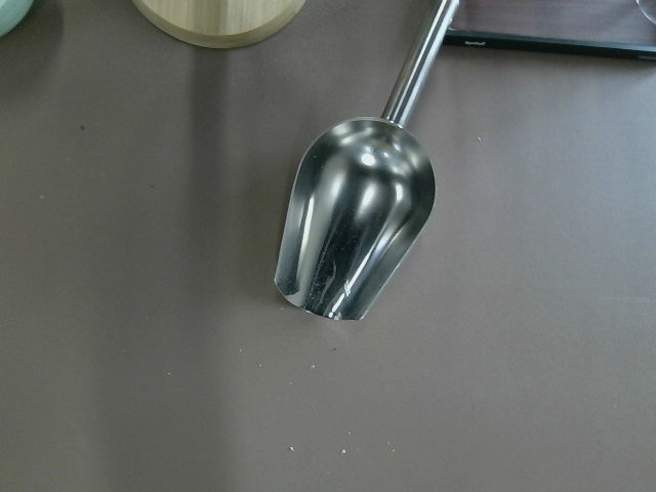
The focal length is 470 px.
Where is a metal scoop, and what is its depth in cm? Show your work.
Location: (363, 194)
Edges: (319, 137), (432, 170)
Span in the image = √((432 − 319)² + (170 − 137)²) = 118 px
Physical span ≈ 8.1 cm
Depth = focal length × physical span ÷ span in the image = 470 × 8.1 ÷ 118 = 32.3 cm
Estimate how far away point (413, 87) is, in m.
0.325
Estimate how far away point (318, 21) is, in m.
0.363
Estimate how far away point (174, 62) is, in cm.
35.2
